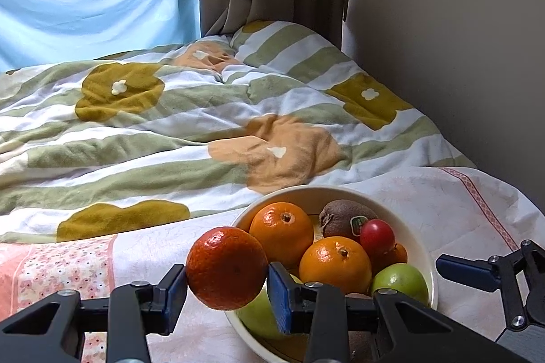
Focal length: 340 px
the dark orange tangerine located at (227, 267) / the flowered quilt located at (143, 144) distance ... 63 cm
the dark orange tangerine grasp width ... 4 cm
the flowered quilt z-depth ... 72 cm
